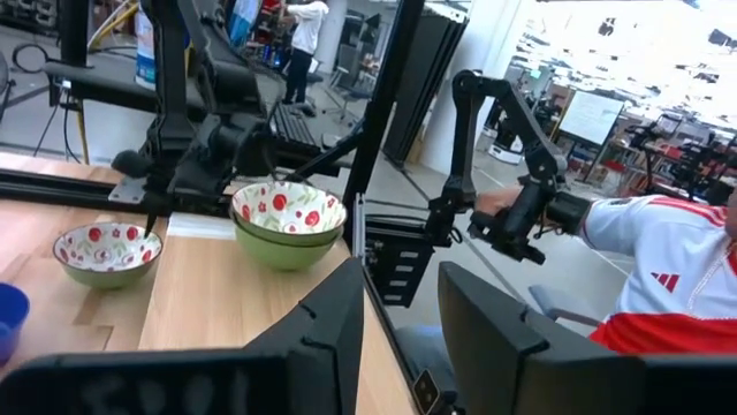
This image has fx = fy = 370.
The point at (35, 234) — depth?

21.6 in.

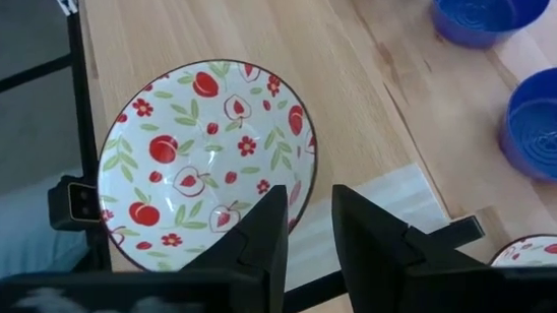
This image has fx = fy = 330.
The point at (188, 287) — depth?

1.4 in.

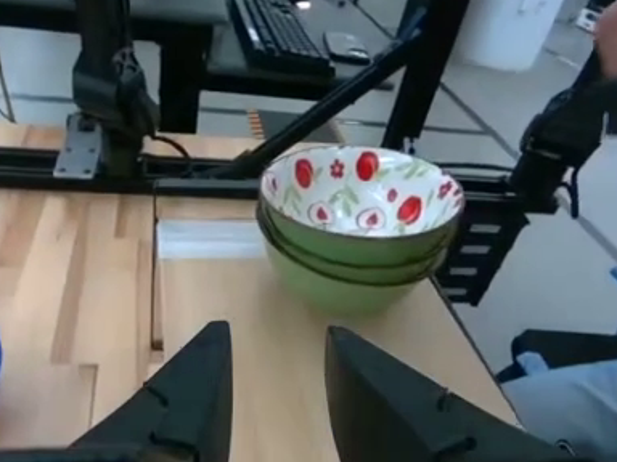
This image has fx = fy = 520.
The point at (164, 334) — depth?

11.8 in.

